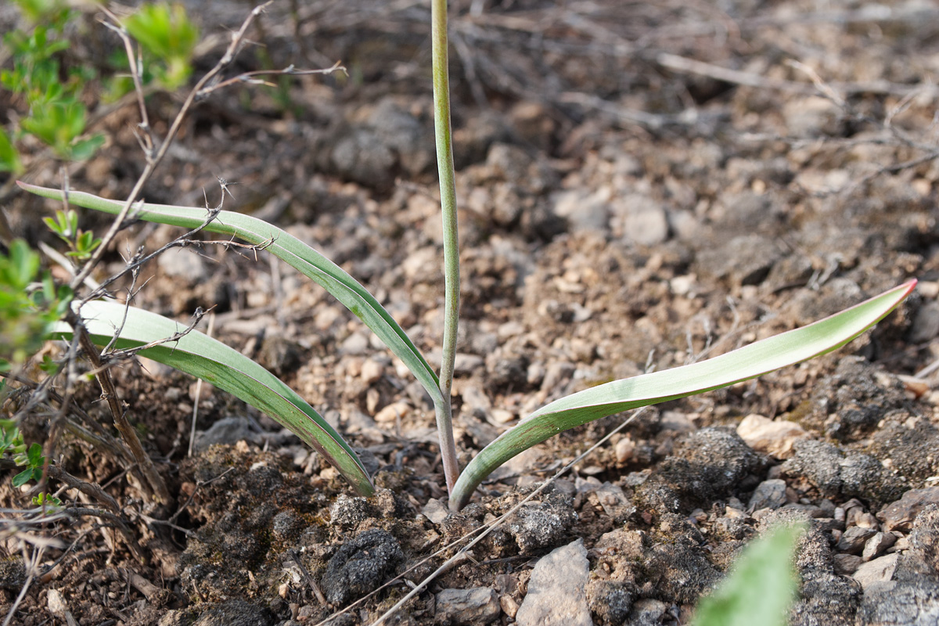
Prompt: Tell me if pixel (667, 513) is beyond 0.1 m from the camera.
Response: yep

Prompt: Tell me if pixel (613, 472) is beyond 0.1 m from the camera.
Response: yep

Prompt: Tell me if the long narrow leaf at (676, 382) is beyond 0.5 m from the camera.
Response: nope

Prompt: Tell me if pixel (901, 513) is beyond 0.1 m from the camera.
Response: yep

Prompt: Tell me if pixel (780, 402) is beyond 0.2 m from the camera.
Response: yep

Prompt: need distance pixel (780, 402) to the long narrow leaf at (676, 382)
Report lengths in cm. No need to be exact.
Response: 12

